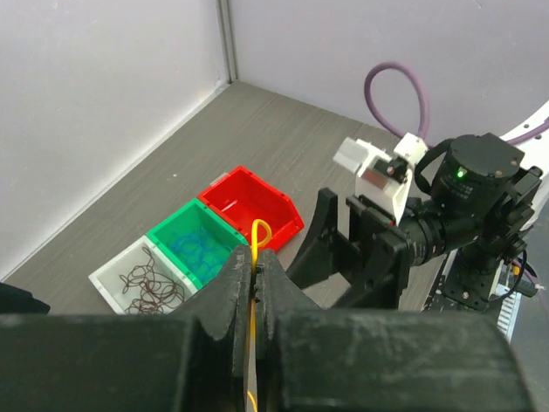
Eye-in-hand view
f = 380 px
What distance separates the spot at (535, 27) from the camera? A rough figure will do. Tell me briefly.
68 centimetres.
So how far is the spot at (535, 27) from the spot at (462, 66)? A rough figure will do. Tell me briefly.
The distance is about 13 centimetres.
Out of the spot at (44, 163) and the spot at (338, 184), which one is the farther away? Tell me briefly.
That's the spot at (338, 184).
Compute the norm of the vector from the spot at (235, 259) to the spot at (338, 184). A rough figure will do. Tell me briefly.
They're about 74 centimetres apart.
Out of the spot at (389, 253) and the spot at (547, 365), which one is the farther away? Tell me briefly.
It's the spot at (547, 365).
